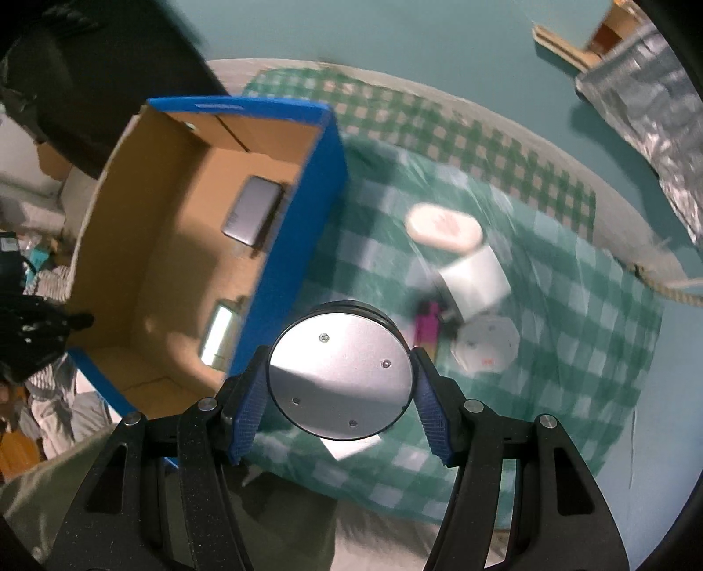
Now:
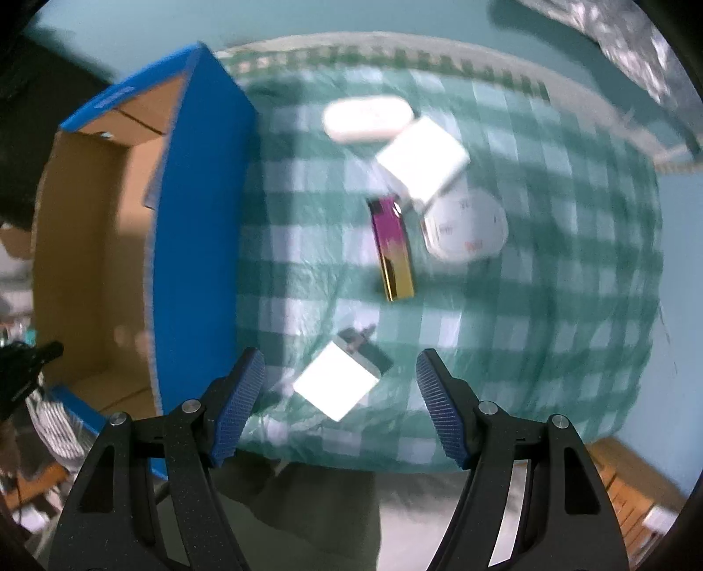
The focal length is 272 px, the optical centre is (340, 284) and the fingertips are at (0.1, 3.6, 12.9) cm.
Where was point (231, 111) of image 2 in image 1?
[333, 173]
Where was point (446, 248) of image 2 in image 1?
[466, 358]
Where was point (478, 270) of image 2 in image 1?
[482, 379]
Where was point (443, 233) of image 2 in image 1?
[468, 346]
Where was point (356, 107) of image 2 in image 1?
[440, 218]
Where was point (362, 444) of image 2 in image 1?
[347, 479]
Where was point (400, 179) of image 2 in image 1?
[452, 295]
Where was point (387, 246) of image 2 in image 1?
[421, 342]
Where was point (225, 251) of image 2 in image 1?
[287, 301]
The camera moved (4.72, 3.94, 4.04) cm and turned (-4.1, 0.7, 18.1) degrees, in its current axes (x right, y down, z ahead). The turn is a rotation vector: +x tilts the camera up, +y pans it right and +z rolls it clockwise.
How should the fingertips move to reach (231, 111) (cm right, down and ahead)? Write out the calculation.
Match in image 1: (333, 173)
Lens distortion: too large to triangulate
Depth by eye ~ 17.5 cm
Right of the camera ~ -8.9 cm
Down from the camera ~ -14.1 cm
Offset = (right, down, depth) - fingertips = (-8.9, -14.1, 17.5) - (0.1, 3.6, 12.9) = (-9.0, -17.7, 4.6) cm
Between the fingers? no
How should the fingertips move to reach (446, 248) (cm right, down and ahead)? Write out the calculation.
Match in image 1: (466, 358)
Lens distortion: too large to triangulate
Depth by eye ~ 18.6 cm
Right of the camera ~ 7.7 cm
Down from the camera ~ -2.6 cm
Offset = (right, down, depth) - fingertips = (7.7, -2.6, 18.6) - (0.1, 3.6, 12.9) = (7.6, -6.2, 5.7) cm
Between the fingers? no
